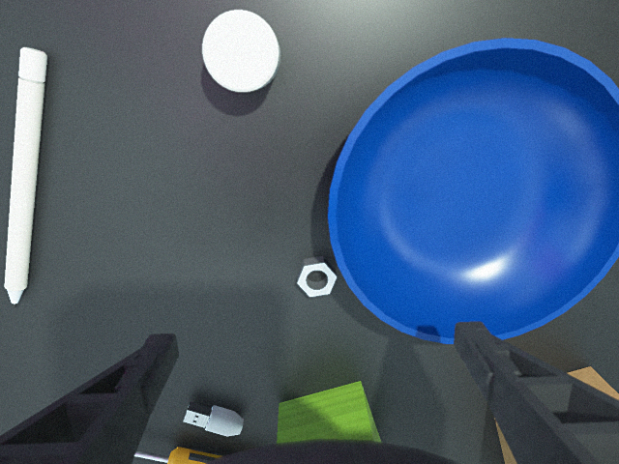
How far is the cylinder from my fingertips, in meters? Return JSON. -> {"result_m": 0.103}
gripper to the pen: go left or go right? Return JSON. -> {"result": "left"}
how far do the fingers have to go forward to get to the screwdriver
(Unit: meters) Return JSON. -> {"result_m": 0.053}
